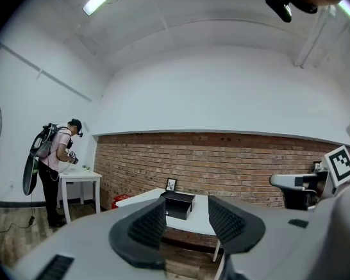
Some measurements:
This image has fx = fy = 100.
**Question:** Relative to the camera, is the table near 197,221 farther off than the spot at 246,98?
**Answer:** no

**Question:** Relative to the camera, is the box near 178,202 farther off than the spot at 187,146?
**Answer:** no

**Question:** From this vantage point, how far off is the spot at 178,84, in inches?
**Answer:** about 47.1 in

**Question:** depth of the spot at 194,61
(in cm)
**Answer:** about 123.3 cm

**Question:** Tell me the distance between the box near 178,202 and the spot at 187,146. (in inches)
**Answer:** about 24.8 in

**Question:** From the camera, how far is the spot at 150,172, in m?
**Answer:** about 1.164 m

